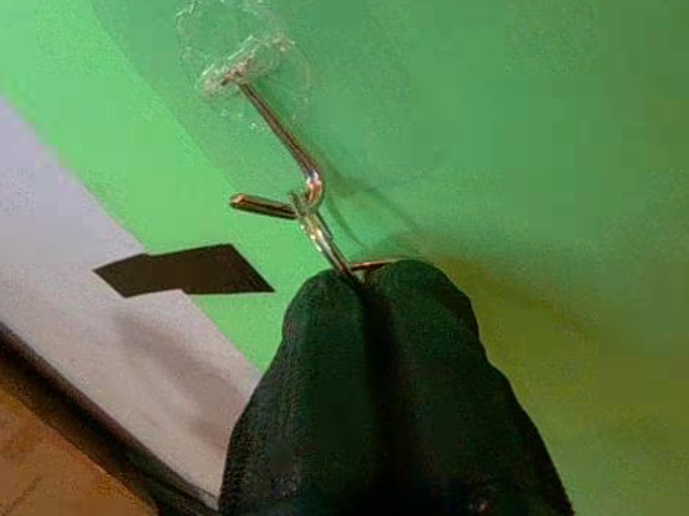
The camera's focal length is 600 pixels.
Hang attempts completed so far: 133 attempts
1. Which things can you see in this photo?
I can see a metal hook with a clear backing, a metal ring, dark hanging fabric, a flat dark angular shape, and a green and white background.
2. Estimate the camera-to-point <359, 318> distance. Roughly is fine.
about 8 cm
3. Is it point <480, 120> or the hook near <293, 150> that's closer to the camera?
point <480, 120>
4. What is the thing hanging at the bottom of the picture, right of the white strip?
It is a dark piece of fabric hanging from a metal ring.
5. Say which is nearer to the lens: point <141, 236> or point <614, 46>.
point <614, 46>
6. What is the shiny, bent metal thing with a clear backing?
A metal wall hook
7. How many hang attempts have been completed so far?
133 attempts
